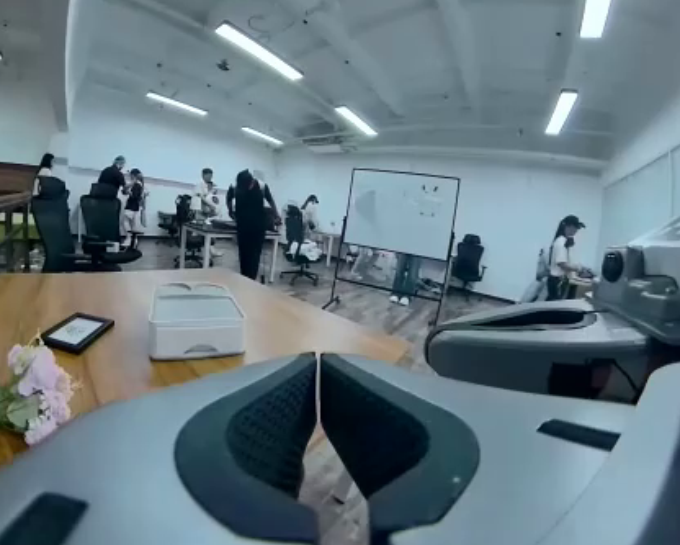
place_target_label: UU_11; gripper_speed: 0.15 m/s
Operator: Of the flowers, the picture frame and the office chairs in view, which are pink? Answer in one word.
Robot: Flowers
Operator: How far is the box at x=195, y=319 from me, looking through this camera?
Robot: 0.45 m
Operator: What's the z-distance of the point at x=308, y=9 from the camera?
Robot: 1.91 m
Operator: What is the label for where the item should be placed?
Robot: The place target label is UU_11.
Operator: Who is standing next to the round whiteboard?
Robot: The whiteboard in view is not round; it is rectangular.
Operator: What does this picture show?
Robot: A robot gripper is beside a wooden table in a large office-like room, with several people, desks and chairs in the background.
